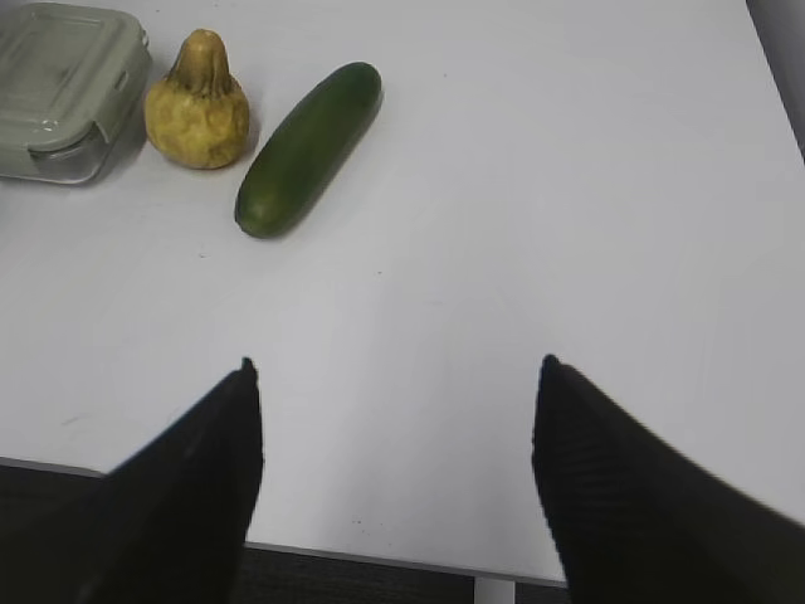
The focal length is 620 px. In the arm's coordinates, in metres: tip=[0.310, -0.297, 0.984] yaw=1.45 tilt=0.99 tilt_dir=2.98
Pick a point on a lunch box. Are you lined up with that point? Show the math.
Lunch box: pixel (63, 89)
Where the gripper would land, going straight down: (362, 568)
Error right in the picture ≈ -0.196 m
Error up in the picture ≈ 0.272 m
Picture right, in the arm's axes = (cos(yaw), sin(yaw)) = (cos(1.45), sin(1.45)) = (0.121, 0.993)
Picture up, in the arm's axes = (-sin(yaw), cos(yaw)) = (-0.993, 0.121)
Move = error right × picture right + error up × picture up = -0.196 × (0.121, 0.993) + 0.272 × (-0.993, 0.121) = (-0.294, -0.162) m
Goal = tip + move = (0.310, -0.297) + (-0.294, -0.162) = (0.016, -0.459) m
Distance to move = √((-0.294)² + (-0.162)²) = 0.336 m
Lined up (within 0.02 m)? 0.336 ≥ 0.02, so no
